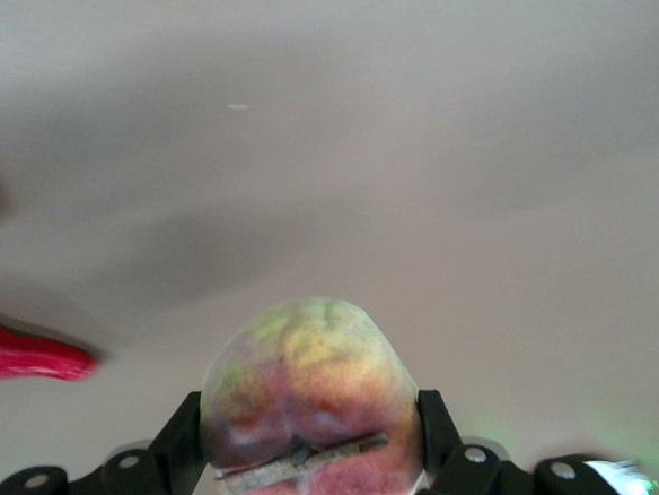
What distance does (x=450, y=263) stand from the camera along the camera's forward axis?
379mm

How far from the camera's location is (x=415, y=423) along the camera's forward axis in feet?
0.463

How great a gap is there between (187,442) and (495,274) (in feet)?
1.058

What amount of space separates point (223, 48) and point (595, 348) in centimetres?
44.4

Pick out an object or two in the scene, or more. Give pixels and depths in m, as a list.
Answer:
- peach (307, 391): 0.130 m

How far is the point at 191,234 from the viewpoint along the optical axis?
0.355 metres

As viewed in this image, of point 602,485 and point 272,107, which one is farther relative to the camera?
point 272,107

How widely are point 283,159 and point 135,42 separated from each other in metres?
0.121

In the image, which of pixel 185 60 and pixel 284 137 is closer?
pixel 185 60

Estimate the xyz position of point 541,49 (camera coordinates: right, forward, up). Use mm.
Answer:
(146, 294, 137)

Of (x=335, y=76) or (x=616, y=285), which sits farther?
(x=616, y=285)

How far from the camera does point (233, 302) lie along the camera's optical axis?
39.0 centimetres

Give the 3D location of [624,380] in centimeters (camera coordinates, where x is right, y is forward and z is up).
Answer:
(32.5, 46.7, -14.6)

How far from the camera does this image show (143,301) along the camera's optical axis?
38.5 centimetres

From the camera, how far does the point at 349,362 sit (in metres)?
0.135

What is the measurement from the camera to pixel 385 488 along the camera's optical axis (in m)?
0.132

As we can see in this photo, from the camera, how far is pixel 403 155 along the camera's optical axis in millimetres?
329

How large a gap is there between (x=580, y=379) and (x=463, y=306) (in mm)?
181
